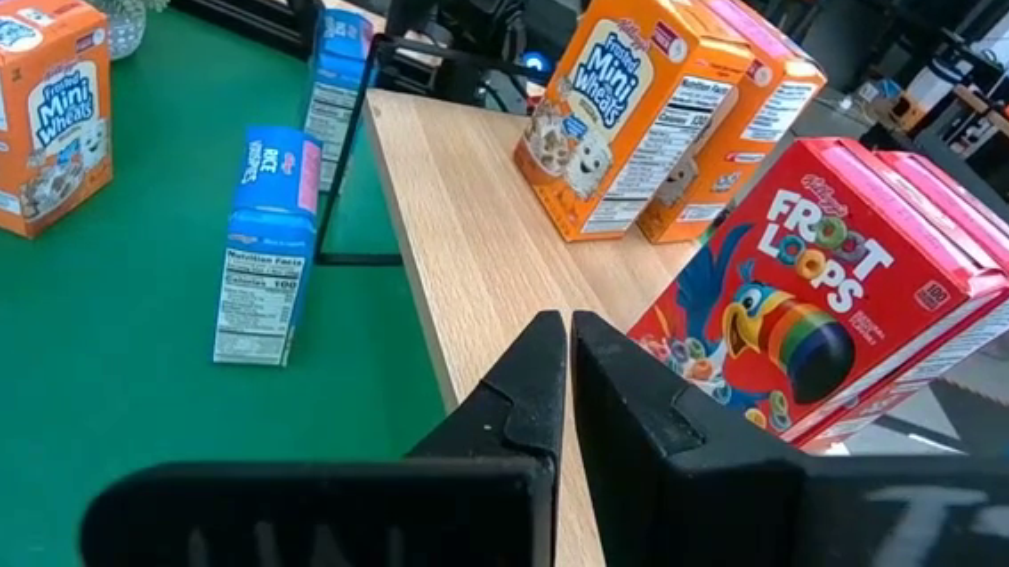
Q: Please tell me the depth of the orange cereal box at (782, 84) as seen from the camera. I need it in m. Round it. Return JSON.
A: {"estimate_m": 0.28}
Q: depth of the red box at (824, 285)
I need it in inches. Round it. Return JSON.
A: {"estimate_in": 8}
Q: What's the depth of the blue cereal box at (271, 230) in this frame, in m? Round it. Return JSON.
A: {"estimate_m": 0.27}
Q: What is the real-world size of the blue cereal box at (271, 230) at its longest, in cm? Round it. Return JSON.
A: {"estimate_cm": 14}
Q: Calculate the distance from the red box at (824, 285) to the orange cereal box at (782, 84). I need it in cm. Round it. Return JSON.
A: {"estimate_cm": 12}
